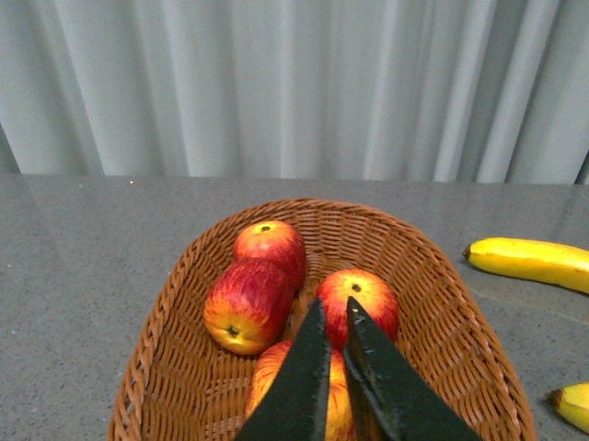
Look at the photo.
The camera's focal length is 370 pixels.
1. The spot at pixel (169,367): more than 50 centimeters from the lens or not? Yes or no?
no
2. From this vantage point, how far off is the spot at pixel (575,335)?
Close to 33.6 centimeters.
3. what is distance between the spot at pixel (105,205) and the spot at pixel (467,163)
Somewhere around 58.9 centimeters.
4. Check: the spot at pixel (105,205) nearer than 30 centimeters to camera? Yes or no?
no
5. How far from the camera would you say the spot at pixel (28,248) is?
45.2 centimeters, roughly.
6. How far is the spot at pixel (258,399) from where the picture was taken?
Close to 20.6 centimeters.
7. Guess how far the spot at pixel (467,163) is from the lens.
I'd say 62.5 centimeters.
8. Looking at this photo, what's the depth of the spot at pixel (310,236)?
Roughly 41.3 centimeters from the viewpoint.
